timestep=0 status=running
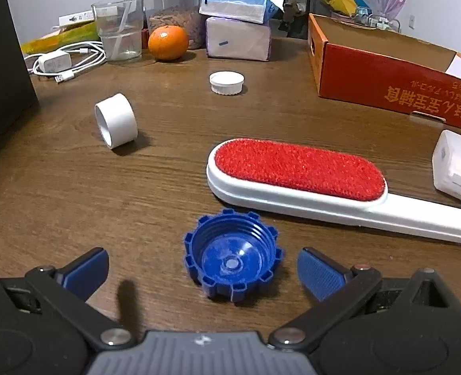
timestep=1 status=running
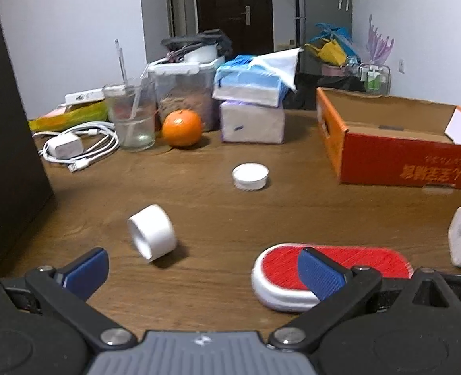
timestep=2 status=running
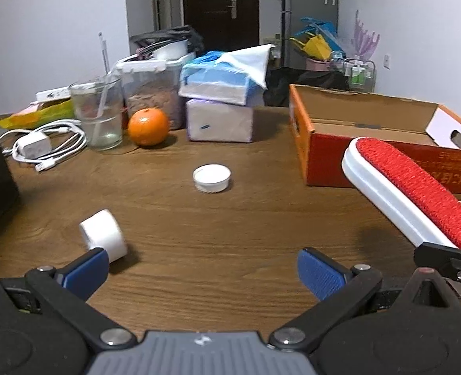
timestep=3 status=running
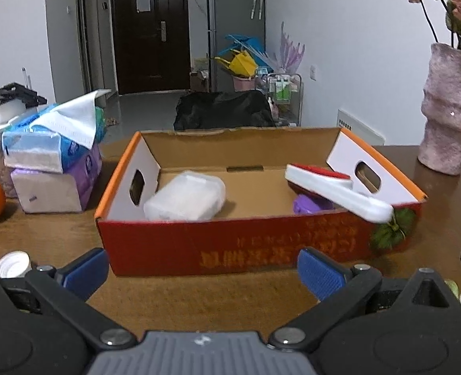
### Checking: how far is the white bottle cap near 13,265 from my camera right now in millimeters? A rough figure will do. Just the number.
241

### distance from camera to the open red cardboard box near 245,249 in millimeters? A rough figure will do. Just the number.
259

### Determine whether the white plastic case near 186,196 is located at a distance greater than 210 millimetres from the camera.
Yes.

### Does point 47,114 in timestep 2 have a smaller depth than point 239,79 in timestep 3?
Yes.

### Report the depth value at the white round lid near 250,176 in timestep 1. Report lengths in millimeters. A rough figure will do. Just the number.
353

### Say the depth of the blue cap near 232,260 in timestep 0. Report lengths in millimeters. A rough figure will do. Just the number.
165

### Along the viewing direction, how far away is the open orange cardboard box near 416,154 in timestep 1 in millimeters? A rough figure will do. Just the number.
320

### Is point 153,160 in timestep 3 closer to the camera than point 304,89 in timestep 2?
Yes.

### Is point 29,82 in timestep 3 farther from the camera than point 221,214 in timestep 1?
Yes.

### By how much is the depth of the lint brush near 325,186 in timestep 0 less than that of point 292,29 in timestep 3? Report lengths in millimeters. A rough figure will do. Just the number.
1729

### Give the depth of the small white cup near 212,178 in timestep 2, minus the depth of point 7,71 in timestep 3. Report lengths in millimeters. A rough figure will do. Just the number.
-1598

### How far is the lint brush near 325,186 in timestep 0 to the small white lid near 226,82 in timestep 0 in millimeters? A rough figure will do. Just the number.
198

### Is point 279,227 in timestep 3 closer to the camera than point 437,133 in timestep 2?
Yes.

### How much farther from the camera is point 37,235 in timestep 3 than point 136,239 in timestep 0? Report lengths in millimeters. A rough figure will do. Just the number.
126

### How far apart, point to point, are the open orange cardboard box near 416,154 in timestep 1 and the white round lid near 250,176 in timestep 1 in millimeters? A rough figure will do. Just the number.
216

